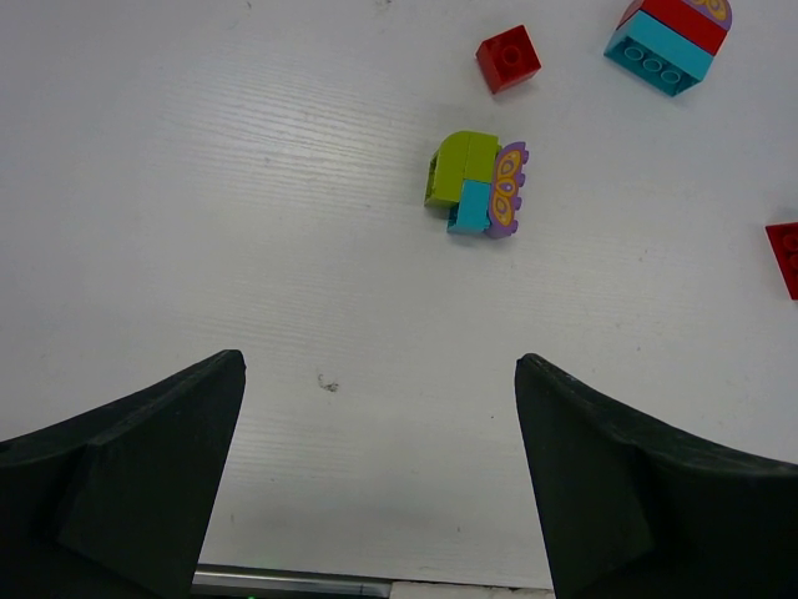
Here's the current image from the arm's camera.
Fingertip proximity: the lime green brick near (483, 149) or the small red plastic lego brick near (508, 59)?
the lime green brick
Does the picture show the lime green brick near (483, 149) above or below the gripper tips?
above
